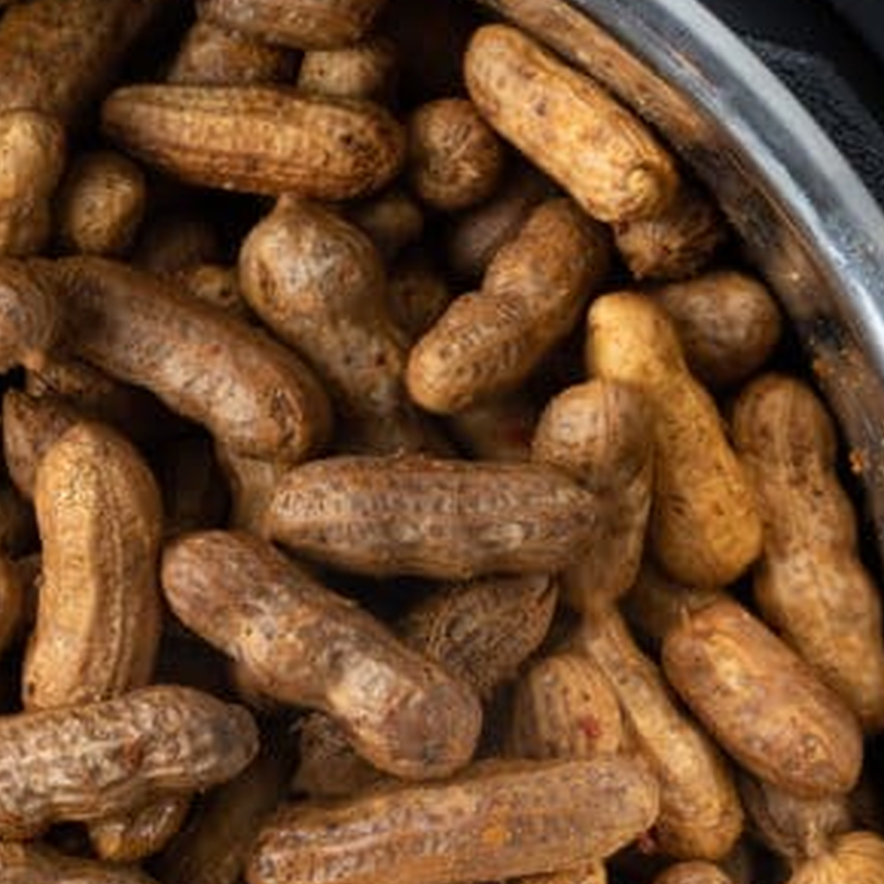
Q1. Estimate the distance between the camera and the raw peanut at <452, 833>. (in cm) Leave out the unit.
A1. 53.2

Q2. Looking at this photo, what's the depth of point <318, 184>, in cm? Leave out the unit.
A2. 53.8

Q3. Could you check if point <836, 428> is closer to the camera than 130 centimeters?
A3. yes

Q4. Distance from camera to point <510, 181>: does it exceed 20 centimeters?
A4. yes

